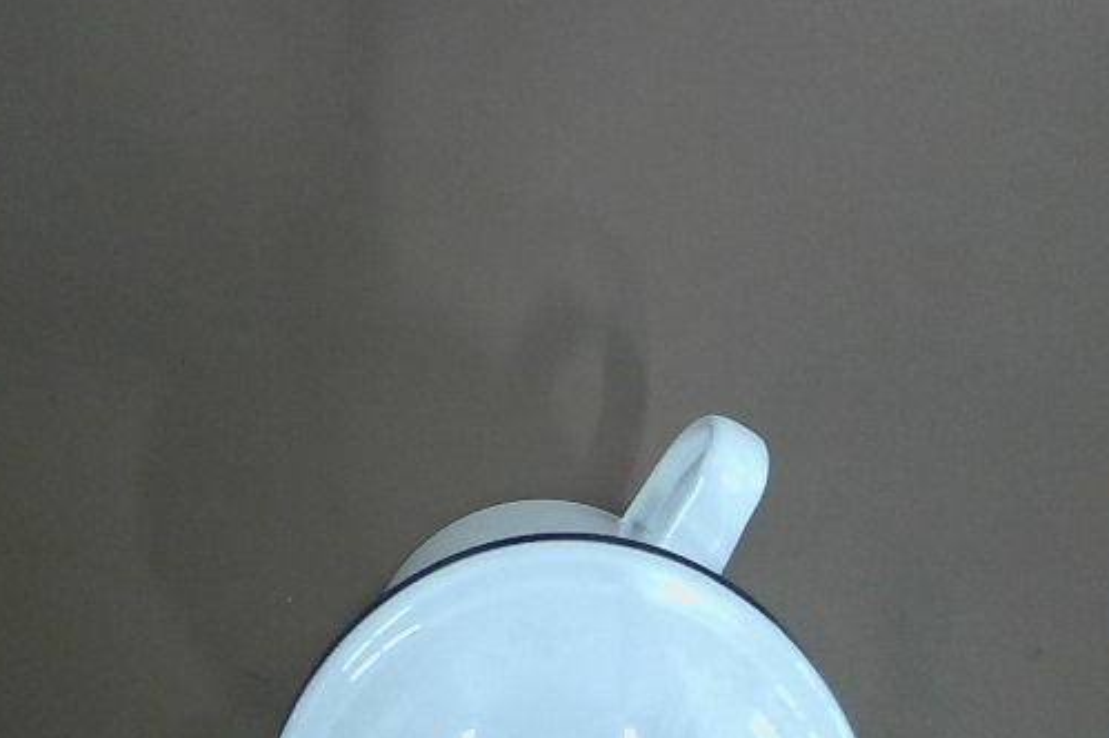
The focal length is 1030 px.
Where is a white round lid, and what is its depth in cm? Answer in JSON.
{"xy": [552, 687], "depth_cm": 16.5}
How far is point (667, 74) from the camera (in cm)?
28.8
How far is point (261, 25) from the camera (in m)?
0.287
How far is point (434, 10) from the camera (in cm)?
28.7
